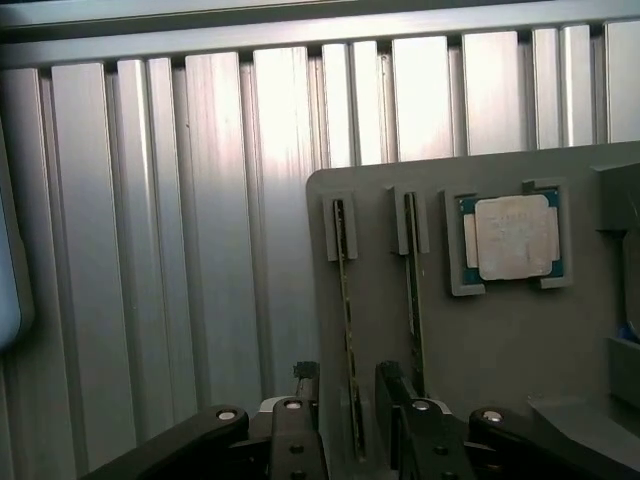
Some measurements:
Planning a pinch grasp: is the square silver processor narrower than the 90mm finger gap?
Yep.
Estimate depth: the square silver processor. Report lengths in millimeters. A rough figure will do. Leave out the unit.
205
